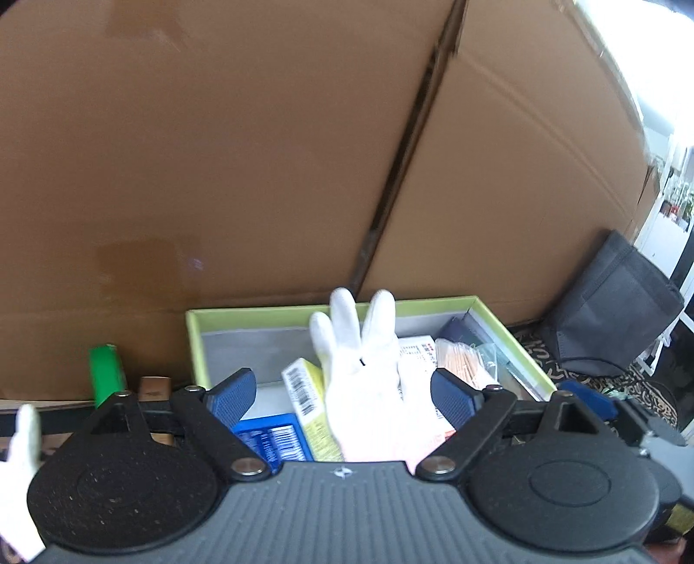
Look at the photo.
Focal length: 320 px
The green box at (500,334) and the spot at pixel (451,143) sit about 17.9 centimeters from each other.
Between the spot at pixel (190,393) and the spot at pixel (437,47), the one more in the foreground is the spot at pixel (190,393).
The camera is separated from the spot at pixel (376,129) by 18.7 centimeters.
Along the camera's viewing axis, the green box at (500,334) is 28.2 centimeters out.
